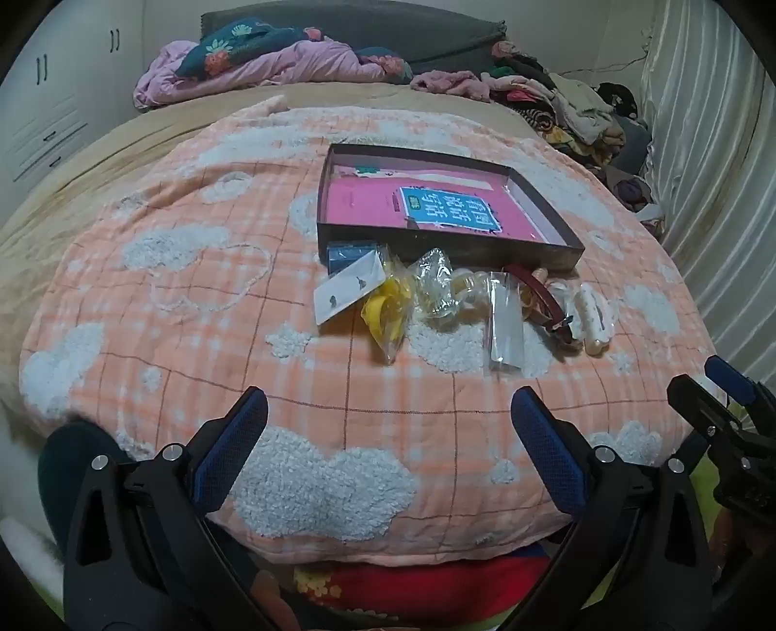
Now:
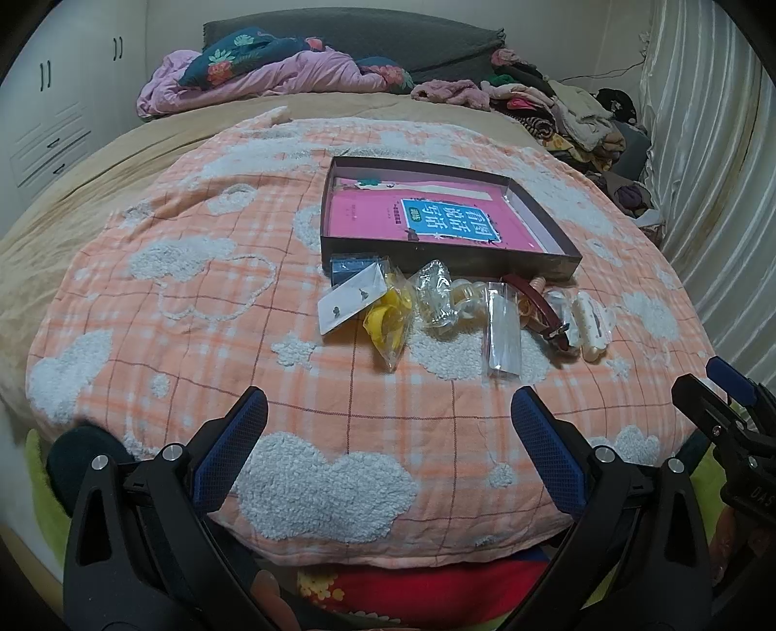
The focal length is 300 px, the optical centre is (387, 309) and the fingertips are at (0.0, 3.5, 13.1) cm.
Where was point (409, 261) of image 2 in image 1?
[409, 250]
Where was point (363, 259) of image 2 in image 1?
[361, 247]
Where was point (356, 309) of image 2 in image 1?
[353, 298]
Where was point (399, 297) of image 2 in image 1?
[398, 286]
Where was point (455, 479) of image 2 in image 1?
[455, 476]
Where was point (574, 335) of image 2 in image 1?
[578, 327]
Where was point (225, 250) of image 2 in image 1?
[219, 239]
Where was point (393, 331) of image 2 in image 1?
[392, 322]
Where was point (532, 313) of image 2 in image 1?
[534, 305]
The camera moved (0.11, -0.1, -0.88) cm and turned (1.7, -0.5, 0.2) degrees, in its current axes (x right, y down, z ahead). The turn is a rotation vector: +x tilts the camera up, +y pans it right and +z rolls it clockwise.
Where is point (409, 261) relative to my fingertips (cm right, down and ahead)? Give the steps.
Same point in image 1: (409, 250)
Lens distortion: small
Corrected for the turn = (409, 250) rotated by (-1.7, 0.5, -0.2) degrees = (411, 259)
Disparity in x = 411 - 409 = 2 px, too small to triangulate
Depth ≈ 28.3 cm
Right of the camera = (x - centre x) * depth / focal length = (409 - 387) * 28.3 / 300 = 2.1 cm
Down from the camera = (y - centre y) * depth / focal length = (261 - 309) * 28.3 / 300 = -4.5 cm
From the fingertips = (right, down, depth) - fingertips = (2.1, -4.5, 28.3) - (0.0, 3.5, 13.1) = (2.1, -8.0, 15.2) cm
Between the fingers? no
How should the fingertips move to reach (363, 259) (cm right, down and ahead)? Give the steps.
Same point in image 1: (361, 247)
Lens distortion: small
Corrected for the turn = (361, 247) rotated by (-1.7, 0.5, -0.2) degrees = (364, 256)
Disparity in y = 256 - 259 = -3 px, too small to triangulate
Depth ≈ 25.8 cm
Right of the camera = (x - centre x) * depth / focal length = (363 - 387) * 25.8 / 300 = -2.1 cm
Down from the camera = (y - centre y) * depth / focal length = (259 - 309) * 25.8 / 300 = -4.3 cm
From the fingertips = (right, down, depth) - fingertips = (-2.1, -4.3, 25.8) - (0.0, 3.5, 13.1) = (-2.1, -7.8, 12.7) cm
Between the fingers? no
